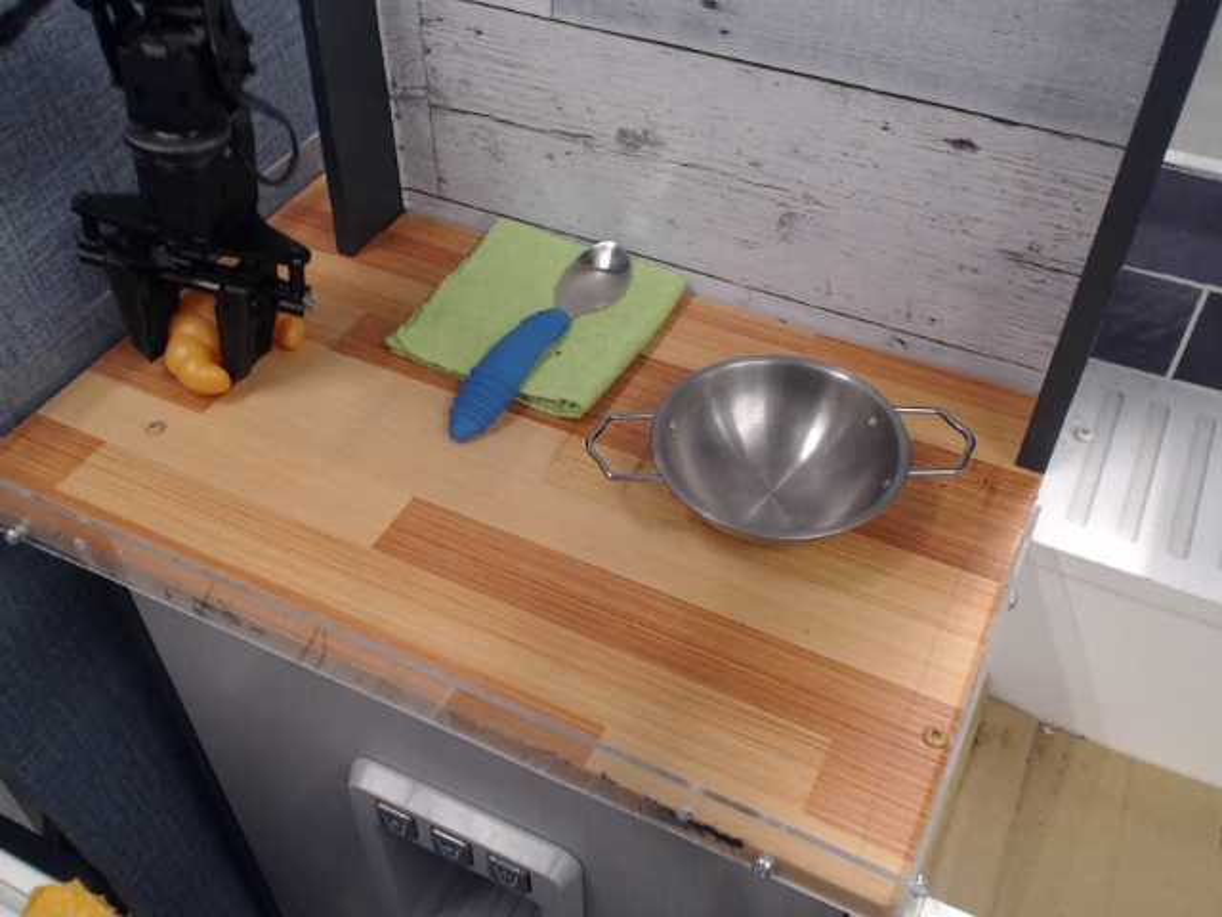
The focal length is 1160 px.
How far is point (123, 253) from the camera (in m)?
0.48
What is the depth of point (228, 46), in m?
0.43
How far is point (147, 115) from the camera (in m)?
0.43
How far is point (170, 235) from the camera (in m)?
0.47
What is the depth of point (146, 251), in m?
0.49
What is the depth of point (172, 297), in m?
0.52
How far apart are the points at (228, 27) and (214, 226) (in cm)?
7.9
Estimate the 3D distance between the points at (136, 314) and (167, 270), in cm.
2.5
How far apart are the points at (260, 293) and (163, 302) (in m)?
0.06
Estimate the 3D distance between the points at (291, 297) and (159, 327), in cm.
7.5
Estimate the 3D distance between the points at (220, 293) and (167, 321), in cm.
5.7
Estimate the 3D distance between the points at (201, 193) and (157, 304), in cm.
7.5
